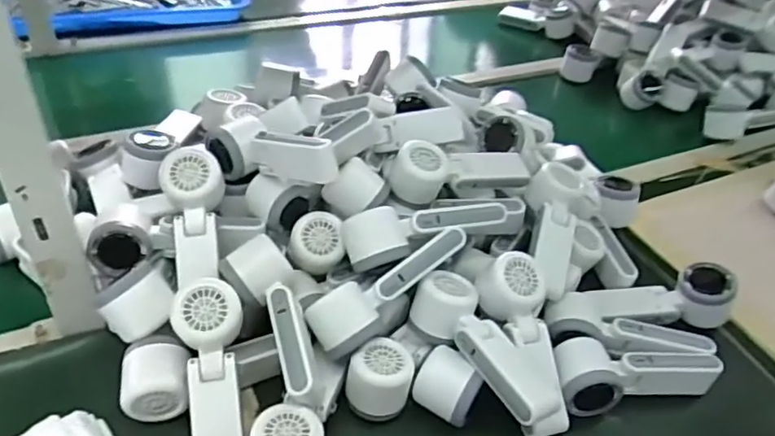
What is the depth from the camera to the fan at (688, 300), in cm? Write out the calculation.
Edges: (549, 305), (731, 305)
Real size across the line of sight ≈ 19.6 cm
Size in the image = 731 − 549 = 182 px
Focal length ≈ 610 px
Depth = focal length × real size / size in the image = 610 × 19.6 / 182 = 65.7 cm
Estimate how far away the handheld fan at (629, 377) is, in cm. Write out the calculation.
Edges: (561, 391), (720, 359)
Real size across the line of sight ≈ 15.6 cm
Size in the image = √((720 − 561)² + (391 − 359)²) = 162 px
Depth = focal length × real size / size in the image = 610 × 15.6 / 162 = 58.7 cm
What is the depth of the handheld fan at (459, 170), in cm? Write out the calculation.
Edges: (388, 181), (520, 157)
Real size across the line of sight ≈ 14.9 cm
Size in the image = √((520 − 388)² + (181 − 157)²) = 134 px
Depth = focal length × real size / size in the image = 610 × 14.9 / 134 = 67.8 cm
